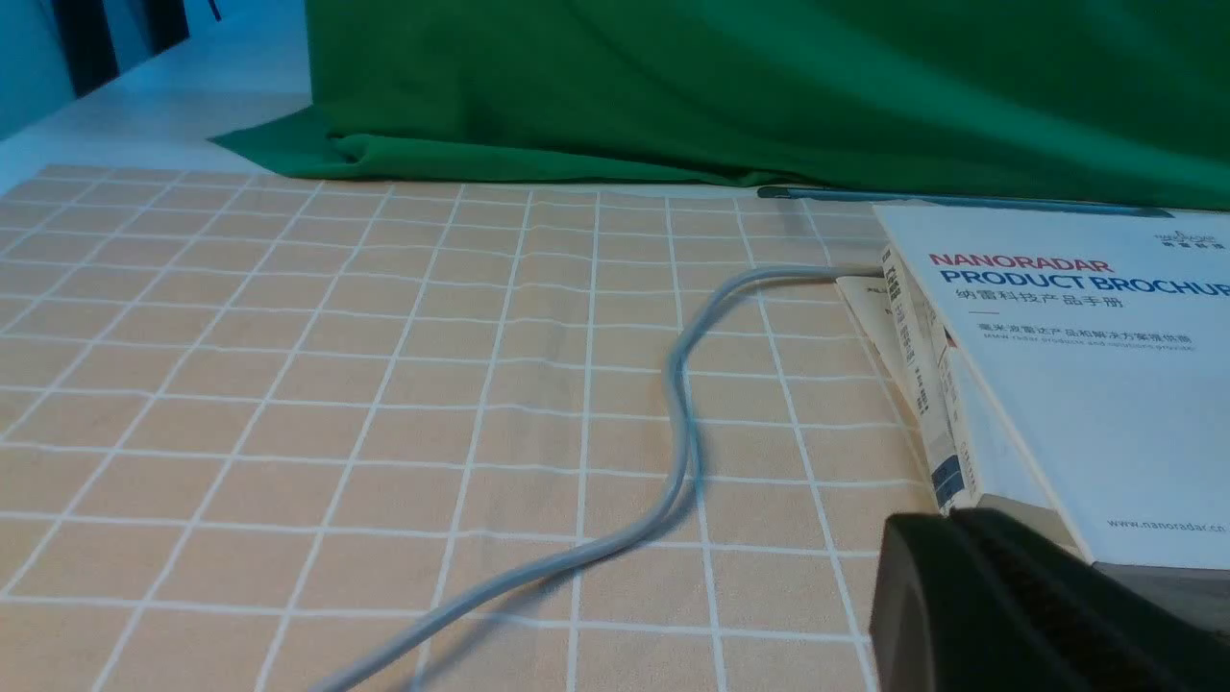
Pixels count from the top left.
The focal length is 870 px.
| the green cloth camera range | 57 centimeters |
